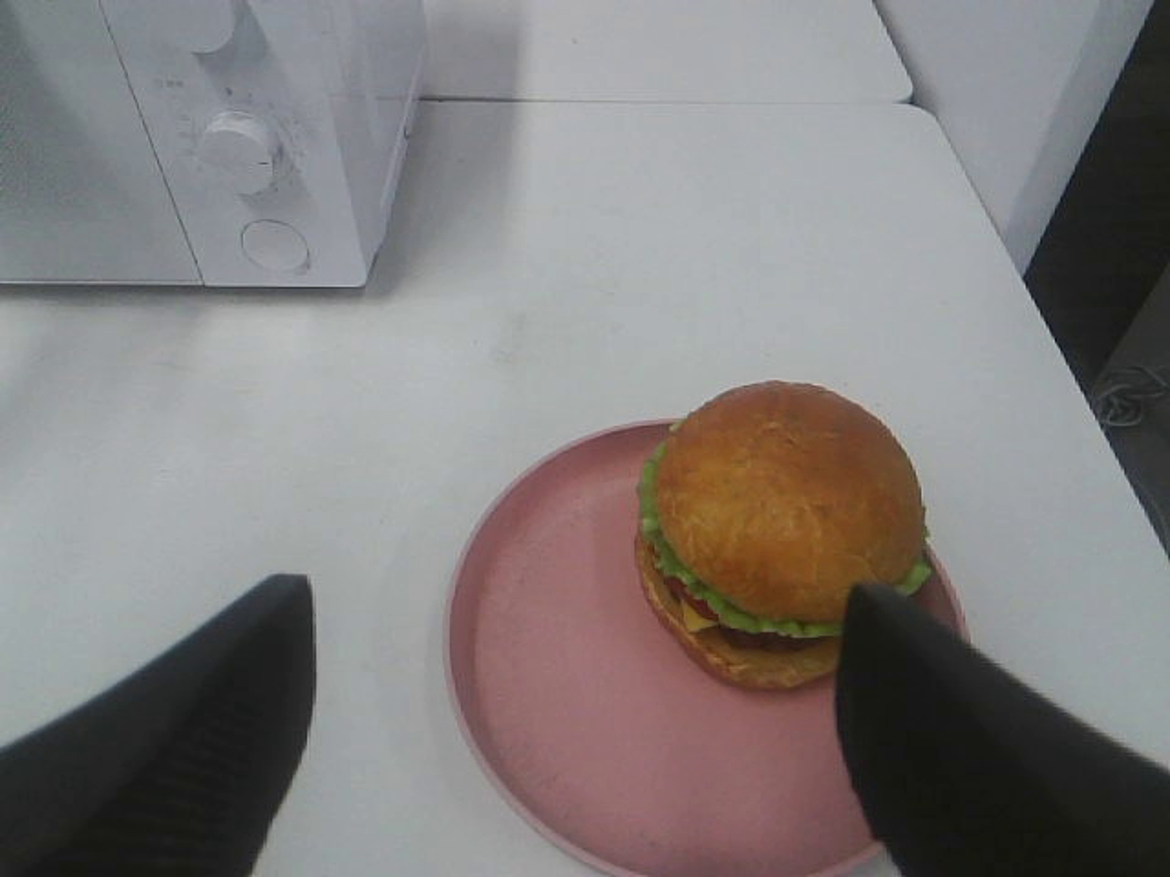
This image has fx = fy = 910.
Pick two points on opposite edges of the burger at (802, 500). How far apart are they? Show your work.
Actual size: about 11.6 cm
Endpoints: (669, 631), (882, 422)
Size in pixels = sqrt((882 - 669)^2 + (631 - 422)^2) = 298 px
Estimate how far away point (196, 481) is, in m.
0.447
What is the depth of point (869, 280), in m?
0.546
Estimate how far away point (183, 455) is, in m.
0.458
